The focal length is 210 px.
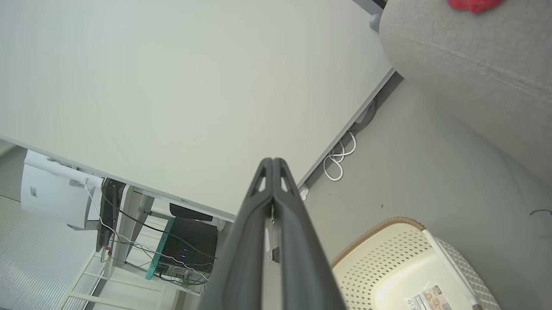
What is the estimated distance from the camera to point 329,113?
770mm

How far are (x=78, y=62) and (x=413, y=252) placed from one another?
104.0 centimetres

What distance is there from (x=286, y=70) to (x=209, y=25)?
10.09 inches

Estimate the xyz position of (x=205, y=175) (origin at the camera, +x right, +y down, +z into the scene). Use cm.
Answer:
(-29.2, 9.5, 89.7)

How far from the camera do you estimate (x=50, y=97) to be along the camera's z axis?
2.176ft

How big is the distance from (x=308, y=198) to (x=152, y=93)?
74.9 centimetres

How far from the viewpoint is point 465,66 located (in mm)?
204

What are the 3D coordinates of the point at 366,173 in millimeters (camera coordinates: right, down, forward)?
(315, 71, 722)

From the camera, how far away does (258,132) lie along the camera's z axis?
2.610 feet

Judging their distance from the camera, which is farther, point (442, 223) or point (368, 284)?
point (368, 284)

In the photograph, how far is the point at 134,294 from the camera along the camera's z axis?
217.8cm

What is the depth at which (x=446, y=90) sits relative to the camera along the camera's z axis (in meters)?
0.256

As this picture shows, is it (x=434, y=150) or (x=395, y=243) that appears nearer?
(x=395, y=243)

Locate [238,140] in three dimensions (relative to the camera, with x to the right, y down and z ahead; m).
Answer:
(-0.140, -0.048, 0.810)

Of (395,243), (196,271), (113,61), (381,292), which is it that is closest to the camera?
(395,243)

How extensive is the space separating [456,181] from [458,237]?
125 millimetres

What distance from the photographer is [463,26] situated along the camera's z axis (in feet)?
0.665

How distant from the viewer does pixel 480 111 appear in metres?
0.214

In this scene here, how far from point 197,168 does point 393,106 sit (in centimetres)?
78.0

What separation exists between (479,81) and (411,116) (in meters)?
0.505

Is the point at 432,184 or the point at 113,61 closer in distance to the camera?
the point at 432,184

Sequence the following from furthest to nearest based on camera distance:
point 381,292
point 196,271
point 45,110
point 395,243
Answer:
point 196,271 → point 45,110 → point 381,292 → point 395,243

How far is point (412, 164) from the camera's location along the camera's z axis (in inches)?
22.99
